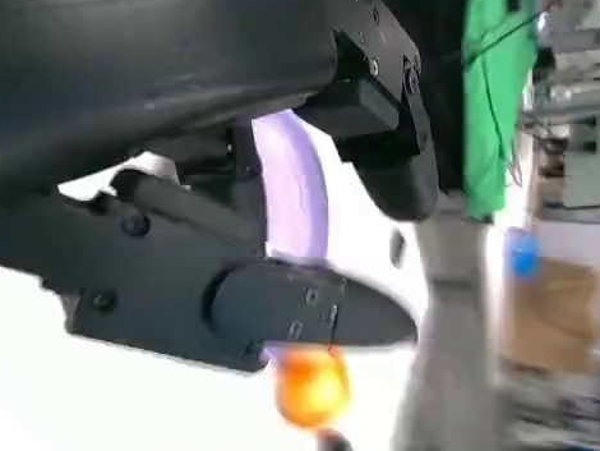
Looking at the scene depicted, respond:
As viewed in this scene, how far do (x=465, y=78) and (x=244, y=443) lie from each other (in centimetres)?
64.1

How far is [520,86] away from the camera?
3.282 feet

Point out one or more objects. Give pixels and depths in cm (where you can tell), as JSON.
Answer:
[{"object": "plate", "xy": [294, 183], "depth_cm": 42.7}, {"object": "small orange bun", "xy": [310, 386]}]

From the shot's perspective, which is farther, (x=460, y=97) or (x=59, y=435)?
(x=460, y=97)

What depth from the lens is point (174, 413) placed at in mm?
318

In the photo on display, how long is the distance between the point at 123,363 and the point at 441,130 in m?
0.707

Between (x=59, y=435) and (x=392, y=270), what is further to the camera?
(x=392, y=270)

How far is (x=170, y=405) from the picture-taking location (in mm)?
315

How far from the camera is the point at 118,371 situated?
284 mm

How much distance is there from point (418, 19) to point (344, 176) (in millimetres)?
355

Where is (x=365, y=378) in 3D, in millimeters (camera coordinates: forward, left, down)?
(565, -74, 173)

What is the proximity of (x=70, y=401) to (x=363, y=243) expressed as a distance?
36.9 centimetres

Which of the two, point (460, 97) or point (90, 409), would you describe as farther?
point (460, 97)

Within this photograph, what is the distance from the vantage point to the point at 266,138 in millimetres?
388

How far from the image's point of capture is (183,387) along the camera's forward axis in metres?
0.325

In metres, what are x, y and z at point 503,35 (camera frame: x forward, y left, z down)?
(0.885, -0.373, -0.351)

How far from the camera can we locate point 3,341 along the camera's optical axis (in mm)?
232

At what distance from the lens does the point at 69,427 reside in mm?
258
